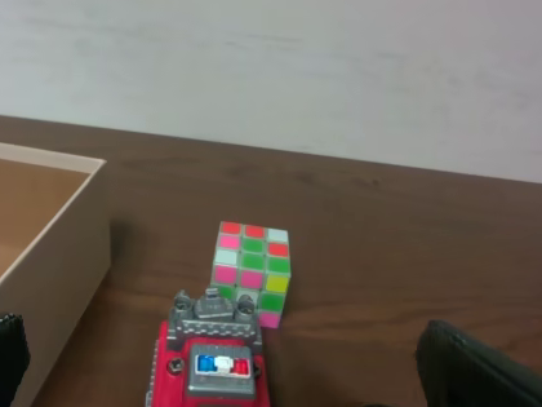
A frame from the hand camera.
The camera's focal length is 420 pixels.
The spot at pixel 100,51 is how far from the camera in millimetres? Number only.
526

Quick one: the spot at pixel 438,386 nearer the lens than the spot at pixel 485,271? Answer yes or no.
Yes.

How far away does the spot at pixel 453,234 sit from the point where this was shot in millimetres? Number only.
496

